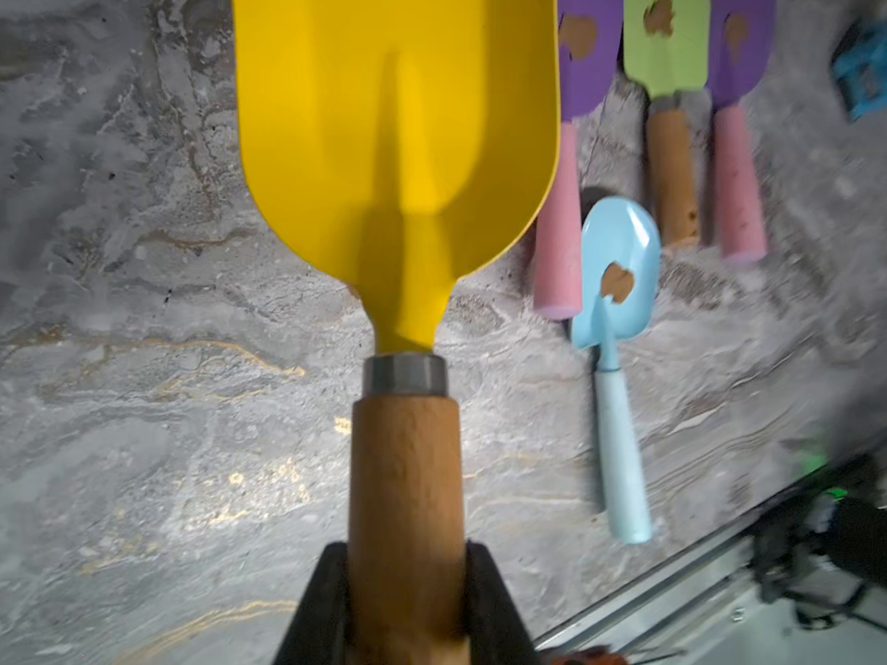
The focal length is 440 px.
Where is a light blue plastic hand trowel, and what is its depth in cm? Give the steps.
Pixel: (621, 234)
Edge pixels: (608, 524), (618, 197)
Size in the image = sqrt((618 - 608)**2 + (524 - 197)**2) = 327 px
True size ~ 19.6 cm
Depth = focal length * true size / size in the image = 440 * 19.6 / 327 = 26.4 cm
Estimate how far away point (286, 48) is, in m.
0.096
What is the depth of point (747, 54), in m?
0.327
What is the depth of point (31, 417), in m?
0.172
